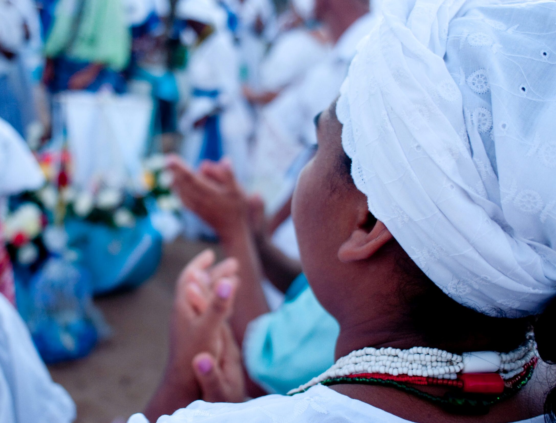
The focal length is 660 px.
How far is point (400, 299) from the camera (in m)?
0.436
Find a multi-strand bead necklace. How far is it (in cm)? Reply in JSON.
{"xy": [437, 373], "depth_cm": 41.3}
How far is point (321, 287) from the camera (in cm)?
47.9
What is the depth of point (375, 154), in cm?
41.2
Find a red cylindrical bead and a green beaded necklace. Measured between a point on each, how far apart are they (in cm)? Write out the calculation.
Red cylindrical bead: at (482, 383), depth ~ 41.1 cm
Green beaded necklace: at (442, 401), depth ~ 40.8 cm
Offset in the image plane ~ 2.8 cm
Depth offset = 41.1 - 40.8 = 0.3 cm
Straight-line distance = sqrt(offset in the image plane**2 + depth offset**2) = sqrt(2.8**2 + 0.3**2) = 2.8 cm
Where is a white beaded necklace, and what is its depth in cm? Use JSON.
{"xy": [426, 363], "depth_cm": 41.9}
